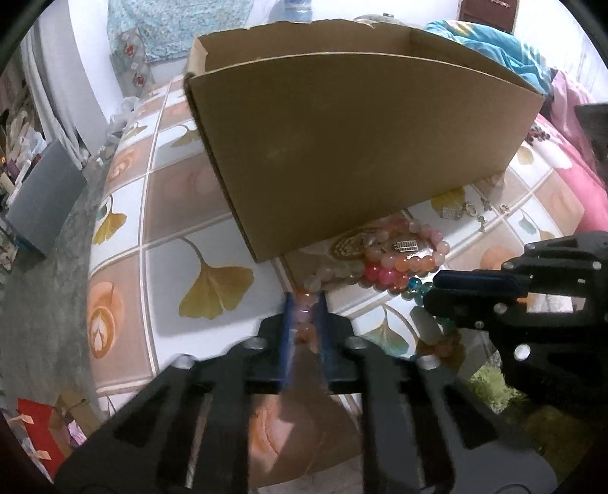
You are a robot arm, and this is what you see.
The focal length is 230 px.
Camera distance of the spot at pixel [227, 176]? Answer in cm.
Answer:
8.1 cm
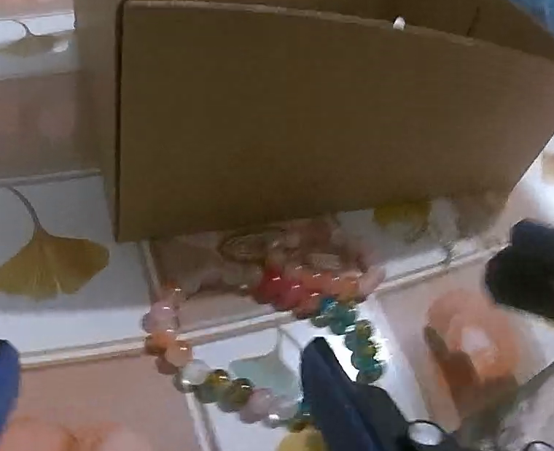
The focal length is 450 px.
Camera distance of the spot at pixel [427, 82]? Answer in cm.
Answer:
18.1 cm
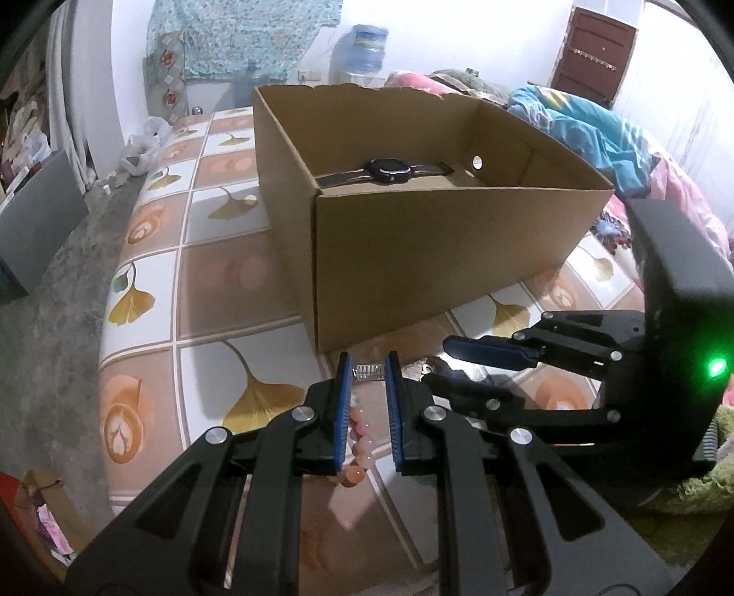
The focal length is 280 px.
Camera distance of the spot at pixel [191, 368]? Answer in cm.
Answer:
14.7 cm
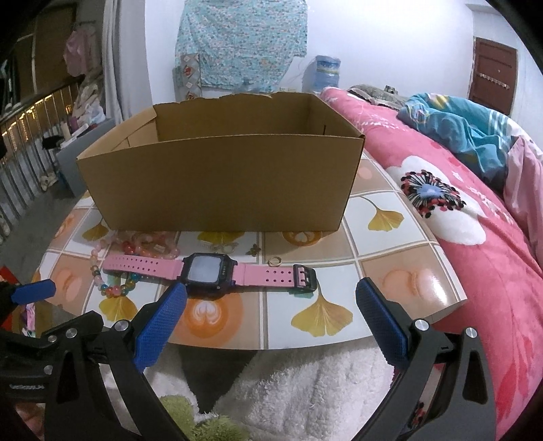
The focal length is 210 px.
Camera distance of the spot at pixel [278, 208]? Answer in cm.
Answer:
19.7 cm
